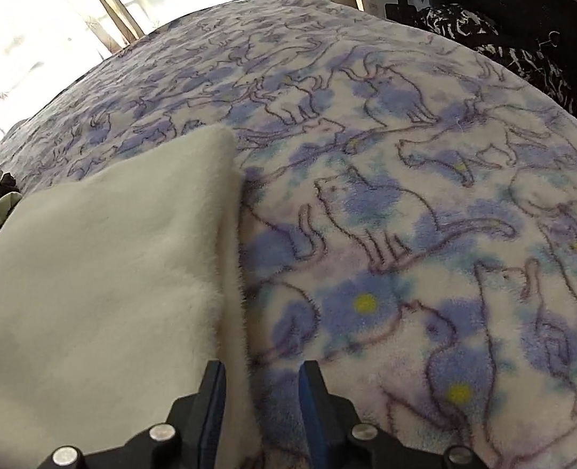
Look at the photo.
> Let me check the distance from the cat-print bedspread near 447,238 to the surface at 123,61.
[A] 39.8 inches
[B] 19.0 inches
A
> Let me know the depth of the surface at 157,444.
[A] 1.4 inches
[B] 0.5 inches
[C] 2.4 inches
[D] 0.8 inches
C
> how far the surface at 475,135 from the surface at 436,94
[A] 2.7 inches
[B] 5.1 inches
A
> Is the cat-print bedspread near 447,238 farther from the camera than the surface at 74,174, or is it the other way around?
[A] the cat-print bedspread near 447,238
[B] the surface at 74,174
B
